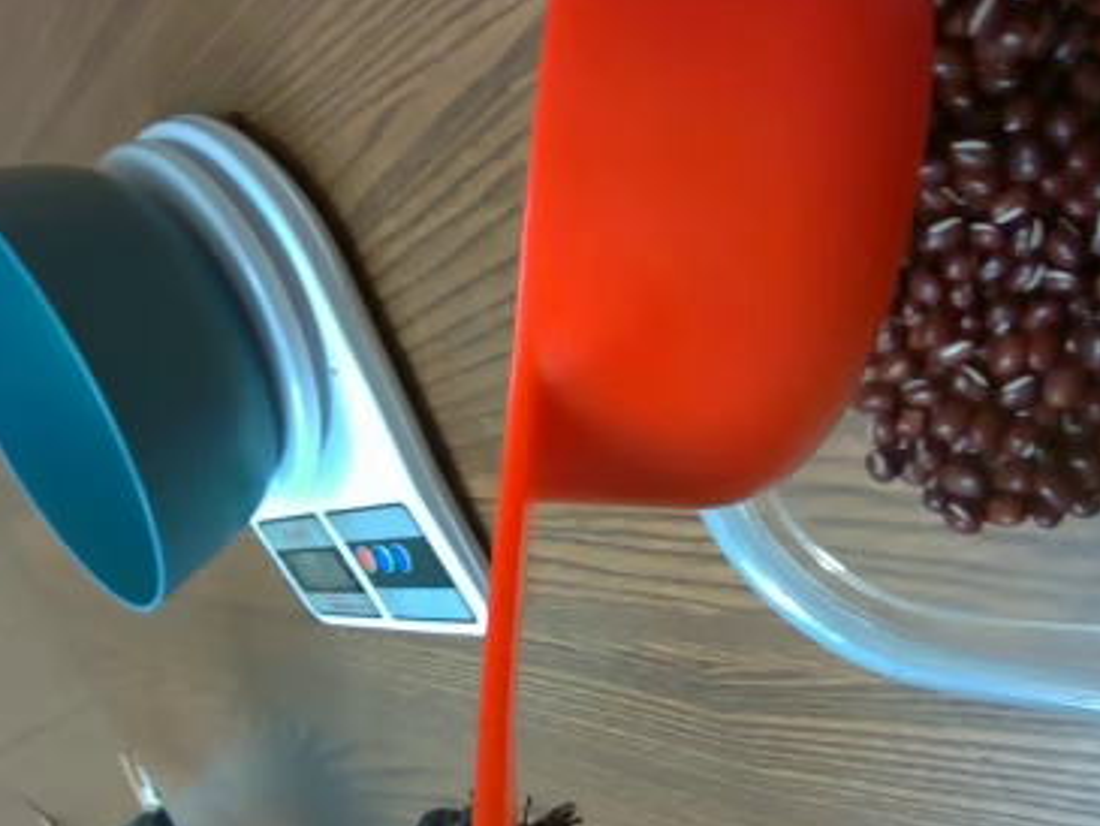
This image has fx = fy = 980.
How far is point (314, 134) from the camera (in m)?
0.33
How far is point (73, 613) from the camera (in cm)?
100.0
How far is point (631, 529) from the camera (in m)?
0.31
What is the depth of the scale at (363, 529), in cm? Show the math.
Physical size: about 21.6 cm
Opposite edges: (169, 118), (410, 627)
Apparent size = sqrt((410 - 169)^2 + (627 - 118)^2) = 563 px
Distance = focal length * physical size / apparent size = 980 * 21.6 / 563 = 37.6 cm
